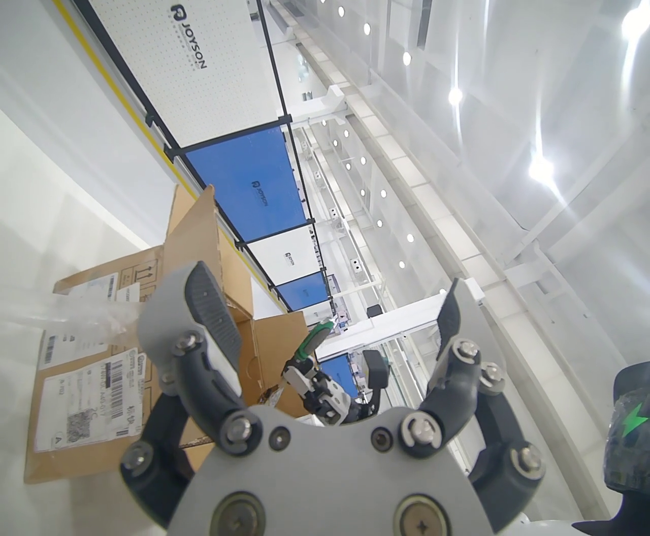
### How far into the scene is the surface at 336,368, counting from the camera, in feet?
~20.6 ft

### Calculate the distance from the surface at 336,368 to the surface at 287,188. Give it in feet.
~16.4 ft

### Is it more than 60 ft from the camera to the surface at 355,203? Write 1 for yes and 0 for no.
0

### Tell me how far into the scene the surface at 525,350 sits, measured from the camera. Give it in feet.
~13.8 ft

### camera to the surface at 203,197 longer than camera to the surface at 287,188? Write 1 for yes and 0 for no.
0

